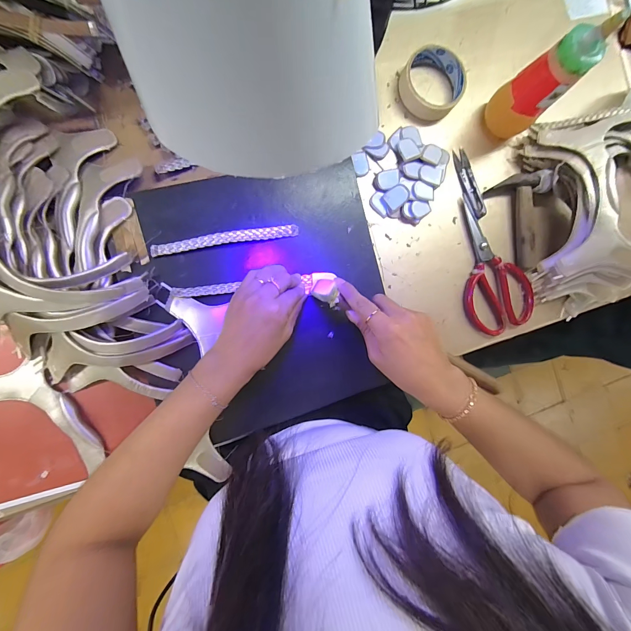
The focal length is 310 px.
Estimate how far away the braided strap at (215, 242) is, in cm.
36.5
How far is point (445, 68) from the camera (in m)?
0.41
